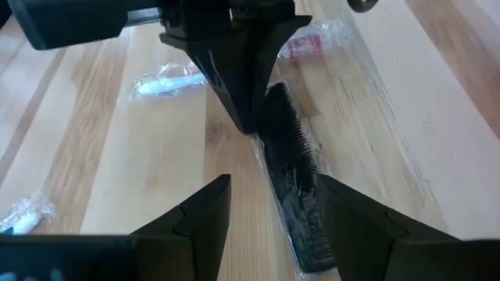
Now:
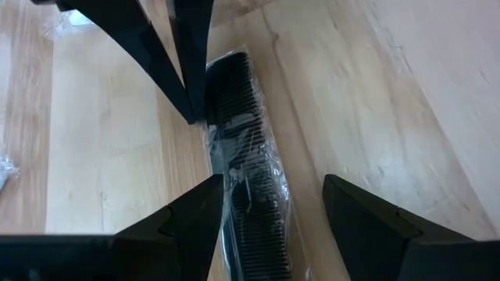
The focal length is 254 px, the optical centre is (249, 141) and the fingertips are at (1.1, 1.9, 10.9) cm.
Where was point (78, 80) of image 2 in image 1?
[133, 142]
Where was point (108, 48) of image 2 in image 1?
[166, 116]
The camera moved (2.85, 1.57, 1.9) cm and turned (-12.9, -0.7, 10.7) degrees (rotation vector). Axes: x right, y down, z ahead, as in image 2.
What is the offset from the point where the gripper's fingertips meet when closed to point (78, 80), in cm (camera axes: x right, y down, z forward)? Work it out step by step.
In image 1: (133, 142)
Lens distortion: small
Without the rotation = (133, 142) rotated by (12.9, 0.7, -10.7) degrees = (132, 106)
Shift in x = 132 − 78 = 54 px
Pixels from centre = 132 − 249 = -117 px
Depth = (focal length × move right − pixels from centre × move ahead) / shift = (254 × 2.85 − (-117) × 1.9) / 54 = (723.9 − (-222.3)) / 54 = 946.2 / 54 = 17.5 cm
Right of the camera = (x − centre x) × depth / focal length = (78 − 249) × 17.5 / 254 = -11.8 cm
Down from the camera = (y − centre y) × depth / focal length = (80 − 141) × 17.5 / 254 = -4.2 cm
From the fingertips = (right, down, depth) − fingertips = (-11.8, -4.2, 17.5) − (1.1, 1.9, 10.9) = (-12.9, -6.1, 6.6) cm
Between the fingers? no
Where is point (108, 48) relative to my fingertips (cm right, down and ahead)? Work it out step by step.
In image 1: (166, 116)
Lens distortion: small
Without the rotation = (166, 116) rotated by (12.9, 0.7, -10.7) degrees = (157, 73)
Shift in x = 157 − 108 = 49 px
Pixels from centre = 157 − 249 = -92 px
Depth = (focal length × move right − pixels from centre × move ahead) / shift = (254 × 2.85 − (-92) × 1.9) / 49 = (723.9 − (-174.8)) / 49 = 898.7 / 49 = 18.3 cm
Right of the camera = (x − centre x) × depth / focal length = (108 − 249) × 18.3 / 254 = -10.2 cm
Down from the camera = (y − centre y) × depth / focal length = (48 − 141) × 18.3 / 254 = -6.7 cm
From the fingertips = (right, down, depth) − fingertips = (-10.2, -6.7, 18.3) − (1.1, 1.9, 10.9) = (-11.3, -8.6, 7.4) cm
Between the fingers? no
